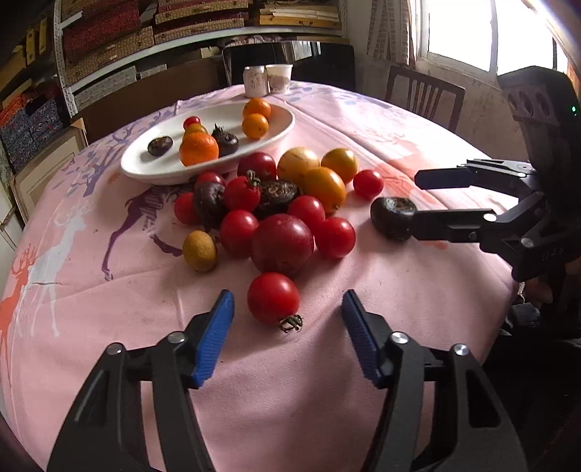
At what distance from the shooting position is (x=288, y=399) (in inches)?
3.51

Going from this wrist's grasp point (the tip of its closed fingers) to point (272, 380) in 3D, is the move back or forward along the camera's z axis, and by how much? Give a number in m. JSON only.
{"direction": "back", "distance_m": 0.034}

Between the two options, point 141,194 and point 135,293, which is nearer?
point 135,293

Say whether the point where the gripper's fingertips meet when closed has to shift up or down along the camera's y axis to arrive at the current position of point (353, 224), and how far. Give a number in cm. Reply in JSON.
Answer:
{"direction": "up", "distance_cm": 4.6}

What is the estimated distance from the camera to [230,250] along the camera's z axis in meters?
0.154

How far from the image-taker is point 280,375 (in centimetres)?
9.9

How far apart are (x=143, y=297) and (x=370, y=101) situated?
1.846 ft

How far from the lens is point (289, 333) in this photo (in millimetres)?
117

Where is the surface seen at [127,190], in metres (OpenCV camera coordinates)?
(-0.214, -0.065, 0.240)

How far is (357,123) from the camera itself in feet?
1.099

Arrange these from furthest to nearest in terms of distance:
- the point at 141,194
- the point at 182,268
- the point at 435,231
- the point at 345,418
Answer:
the point at 141,194, the point at 182,268, the point at 435,231, the point at 345,418

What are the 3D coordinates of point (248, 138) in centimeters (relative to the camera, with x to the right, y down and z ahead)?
(-5.6, -14.5, 29.4)

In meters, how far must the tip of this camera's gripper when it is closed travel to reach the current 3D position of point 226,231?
0.061

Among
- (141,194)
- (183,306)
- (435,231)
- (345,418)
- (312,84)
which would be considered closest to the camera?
(345,418)

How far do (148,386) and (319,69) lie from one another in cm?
165.2

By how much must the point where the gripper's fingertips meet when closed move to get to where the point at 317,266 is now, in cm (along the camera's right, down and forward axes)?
(2.1, -1.6, 1.9)

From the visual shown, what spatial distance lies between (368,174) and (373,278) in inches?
4.03

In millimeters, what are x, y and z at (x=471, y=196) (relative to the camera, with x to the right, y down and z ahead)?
(218, -50, 194)

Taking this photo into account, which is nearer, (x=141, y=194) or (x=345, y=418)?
(x=345, y=418)

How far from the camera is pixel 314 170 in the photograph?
179mm

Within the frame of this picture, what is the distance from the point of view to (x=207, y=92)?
1019 mm

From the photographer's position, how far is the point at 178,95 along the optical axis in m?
0.946

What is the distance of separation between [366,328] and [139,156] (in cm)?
35.9

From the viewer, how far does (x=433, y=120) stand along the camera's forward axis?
70.5 centimetres

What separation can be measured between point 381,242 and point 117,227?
26.2 cm

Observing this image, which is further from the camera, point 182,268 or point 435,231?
point 182,268

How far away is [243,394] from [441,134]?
475 mm
